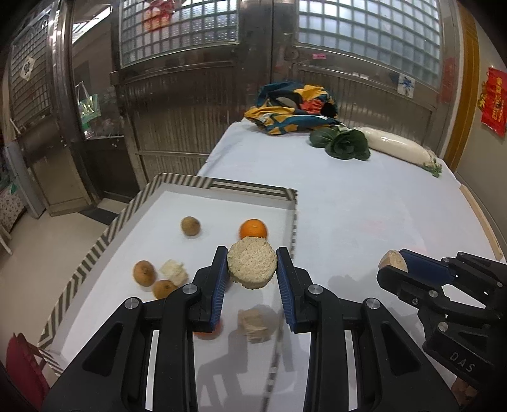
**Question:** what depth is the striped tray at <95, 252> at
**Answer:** 0.176 metres

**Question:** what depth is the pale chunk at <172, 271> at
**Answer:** 0.173 metres

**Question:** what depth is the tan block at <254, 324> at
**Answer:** 0.140 metres

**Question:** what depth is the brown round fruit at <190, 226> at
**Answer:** 0.233 metres

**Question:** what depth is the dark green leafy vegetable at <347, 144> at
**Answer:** 0.444 metres

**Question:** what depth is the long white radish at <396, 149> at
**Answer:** 0.449 metres

